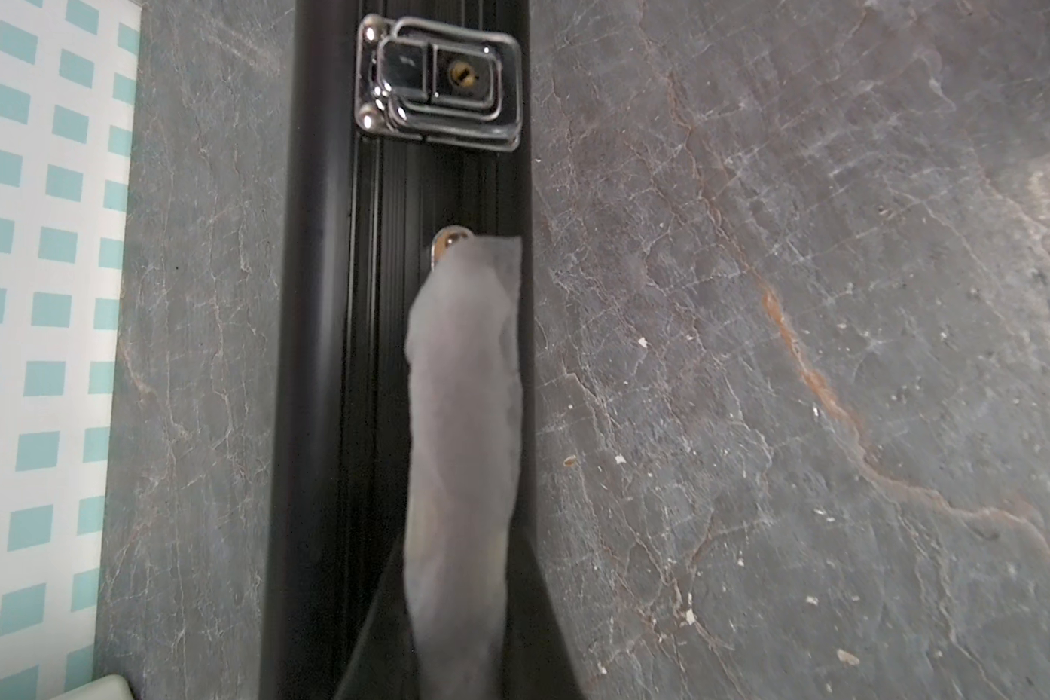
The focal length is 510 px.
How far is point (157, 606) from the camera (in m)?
0.399
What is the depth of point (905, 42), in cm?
20.9
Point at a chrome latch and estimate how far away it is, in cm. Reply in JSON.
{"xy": [437, 75], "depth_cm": 12.5}
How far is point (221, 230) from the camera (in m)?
0.429
